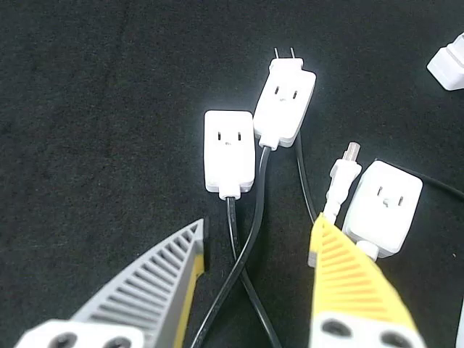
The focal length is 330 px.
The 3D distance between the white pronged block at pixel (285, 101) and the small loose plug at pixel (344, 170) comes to 56 mm.
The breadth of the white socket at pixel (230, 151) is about 30 mm.
